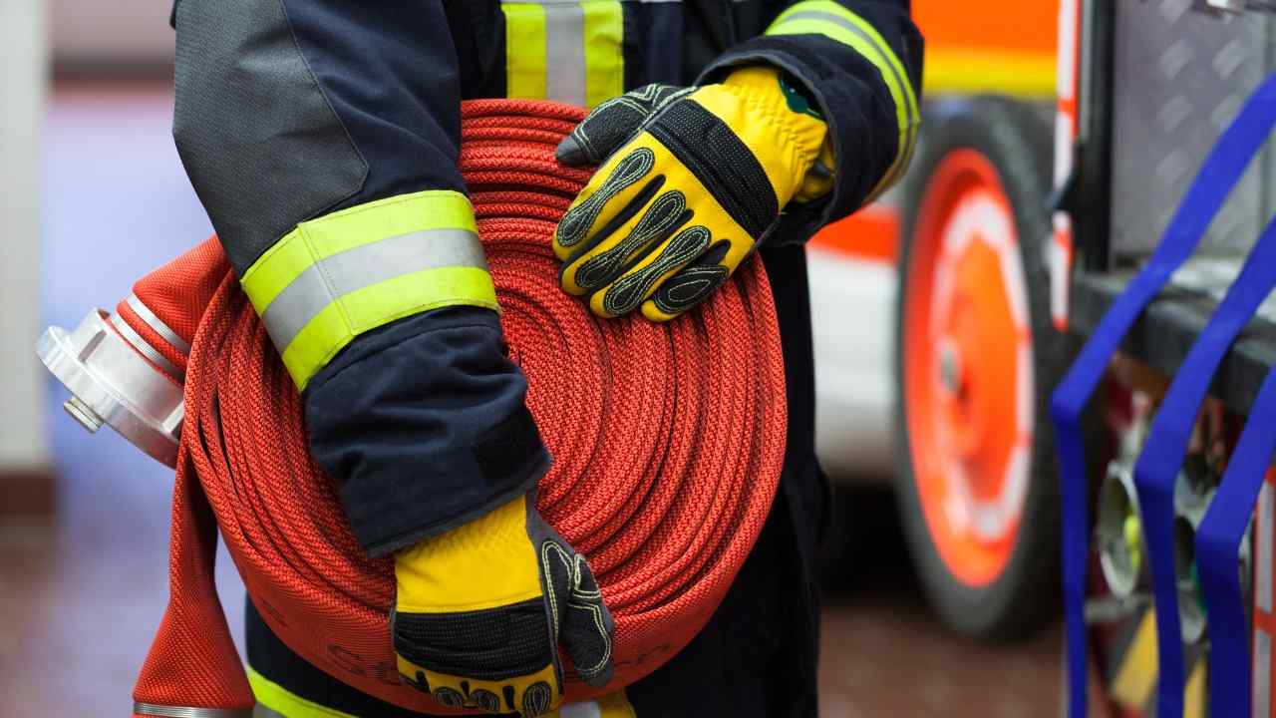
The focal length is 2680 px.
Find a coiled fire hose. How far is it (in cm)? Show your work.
Location: (587, 401)
Opposite edges: (173, 519), (782, 371)
Size in the image = √((782 - 173)² + (519 - 371)²) = 627 px
Actual size ≈ 44.3 cm
Depth = focal length × actual size / size in the image = 2680 × 44.3 / 627 = 189.4 cm
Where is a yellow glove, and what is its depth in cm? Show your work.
Location: (684, 187)
Opposite edges: (564, 285), (801, 96)
Size in the image = √((801 - 564)² + (285 - 96)²) = 303 px
Actual size ≈ 21.5 cm
Depth = focal length × actual size / size in the image = 2680 × 21.5 / 303 = 190.2 cm
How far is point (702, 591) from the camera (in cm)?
187.0
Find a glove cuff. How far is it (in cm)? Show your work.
Location: (782, 123)
Opposite edges: (752, 65), (805, 179)
Size in the image = √((805 - 752)² + (179 - 65)²) = 126 px
Actual size ≈ 9.1 cm
Depth = focal length × actual size / size in the image = 2680 × 9.1 / 126 = 193.6 cm
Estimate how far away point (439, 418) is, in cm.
174.9
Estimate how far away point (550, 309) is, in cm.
192.3
